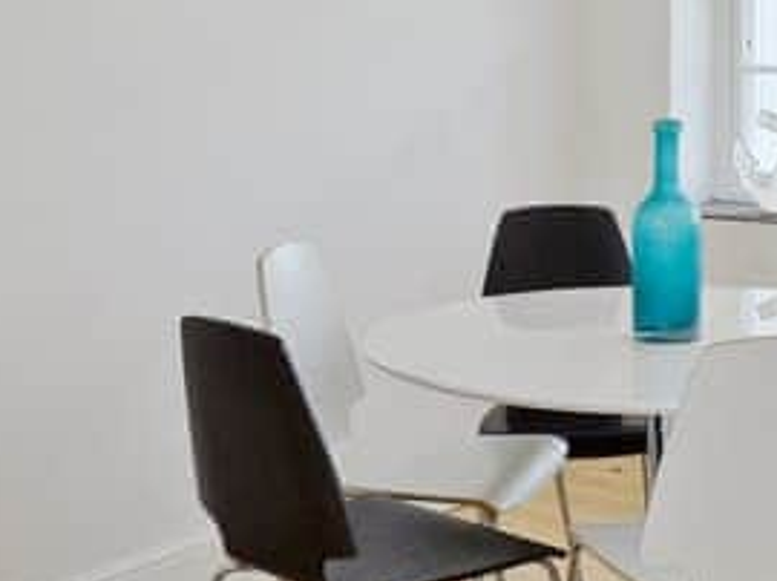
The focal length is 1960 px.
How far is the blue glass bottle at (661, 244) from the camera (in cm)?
336.7
